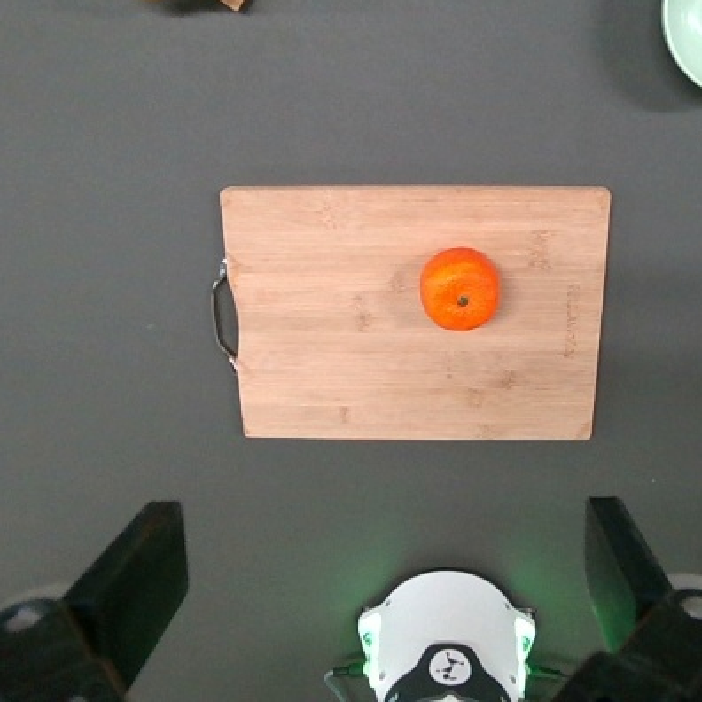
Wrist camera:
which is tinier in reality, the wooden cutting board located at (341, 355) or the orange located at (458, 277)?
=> orange
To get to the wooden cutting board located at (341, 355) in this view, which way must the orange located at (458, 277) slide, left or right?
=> left
